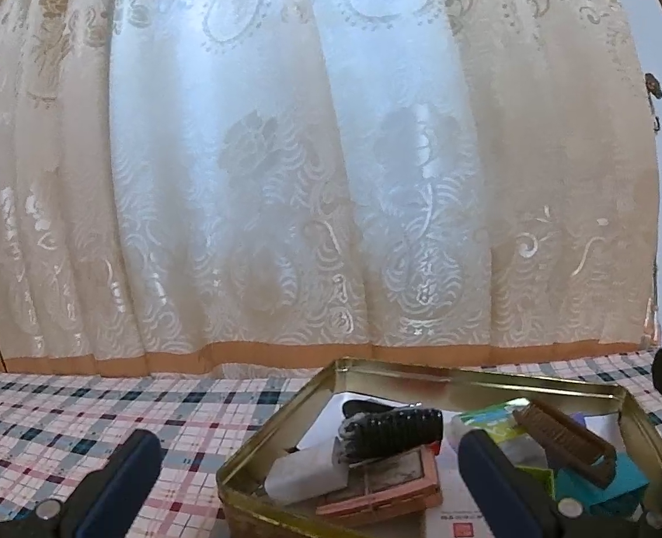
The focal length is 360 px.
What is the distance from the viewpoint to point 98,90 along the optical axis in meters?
0.330

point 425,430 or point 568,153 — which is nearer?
point 425,430

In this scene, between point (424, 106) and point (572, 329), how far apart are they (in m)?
0.337

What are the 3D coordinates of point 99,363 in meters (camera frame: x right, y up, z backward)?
(-0.317, -0.117, -0.402)

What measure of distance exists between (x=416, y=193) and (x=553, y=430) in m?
0.263

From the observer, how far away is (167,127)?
368mm

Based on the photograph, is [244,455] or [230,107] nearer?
[244,455]

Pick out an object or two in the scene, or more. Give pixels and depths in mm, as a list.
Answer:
- flat copper-rimmed case [380, 489]: 170 mm
- white rectangular block [307, 472]: 181 mm

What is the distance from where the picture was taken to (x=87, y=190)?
13.91 inches

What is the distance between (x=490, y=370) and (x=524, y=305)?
0.092 metres

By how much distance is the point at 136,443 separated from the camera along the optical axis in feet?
0.257

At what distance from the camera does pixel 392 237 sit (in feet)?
1.263

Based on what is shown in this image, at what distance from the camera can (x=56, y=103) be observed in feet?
1.077

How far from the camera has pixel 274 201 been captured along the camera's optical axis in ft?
1.237

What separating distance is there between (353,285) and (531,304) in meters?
0.227

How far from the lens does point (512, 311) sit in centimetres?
40.1

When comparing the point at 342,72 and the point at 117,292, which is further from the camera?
the point at 117,292

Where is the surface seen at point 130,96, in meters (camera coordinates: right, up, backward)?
(-0.224, 0.213, -0.334)
